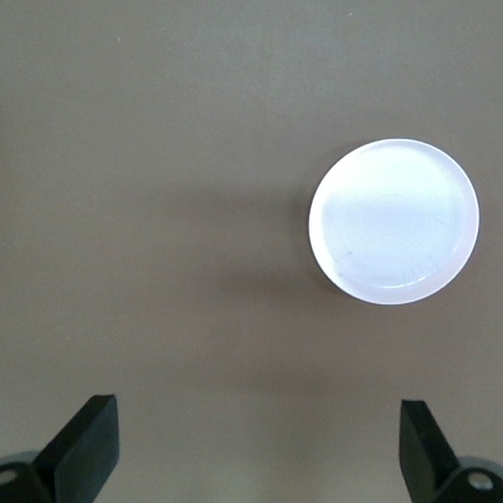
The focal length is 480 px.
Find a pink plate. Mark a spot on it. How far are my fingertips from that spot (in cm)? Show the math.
Where the fingertips would meet: at (263, 410), depth ≈ 16.4 cm
Pink plate: at (394, 221), depth ≈ 53.5 cm
Ahead = object depth - fingertip depth = 53.5 - 16.4 = 37.1 cm
Right of the fingertips ≈ 12.1 cm
Down from the fingertips ≈ -7.5 cm
Total distance = √(ahead² + right² + down²) = √(37.1² + 12.1² + (-7.5)²) = 39.7 cm
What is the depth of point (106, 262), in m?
0.556
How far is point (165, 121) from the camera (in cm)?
51.8
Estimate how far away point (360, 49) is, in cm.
49.9
